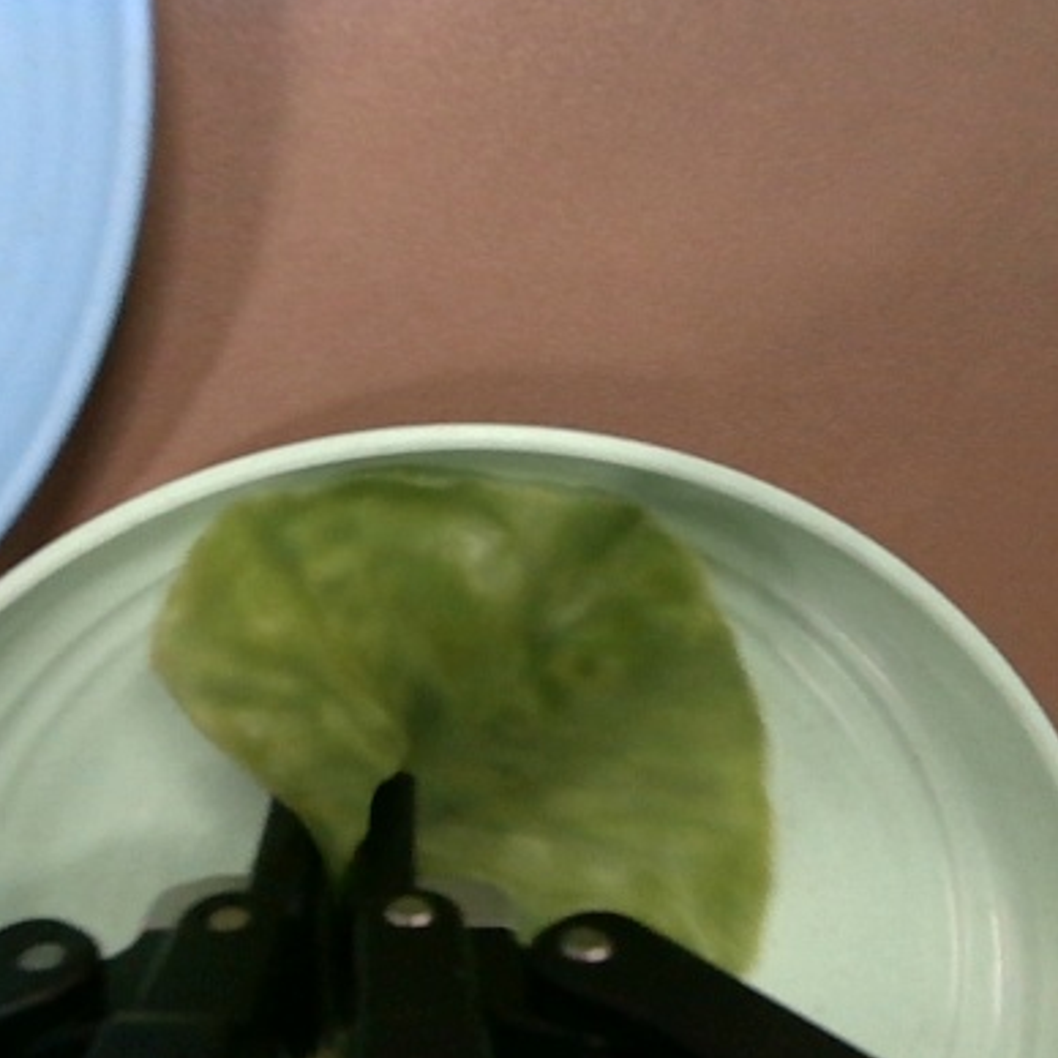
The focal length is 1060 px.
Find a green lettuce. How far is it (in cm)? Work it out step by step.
Location: (514, 642)
Endpoints: (154, 636), (765, 750)
Apparent span = sqrt((765 - 154)^2 + (750 - 636)^2) = 622 px
Actual span ≈ 9.2 cm
Depth = focal length * actual span / apparent span = 1060 * 9.2 / 622 = 15.7 cm
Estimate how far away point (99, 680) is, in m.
0.153
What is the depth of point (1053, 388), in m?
0.164
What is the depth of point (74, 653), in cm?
15.0
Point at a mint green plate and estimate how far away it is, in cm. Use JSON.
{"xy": [23, 775], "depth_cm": 15.7}
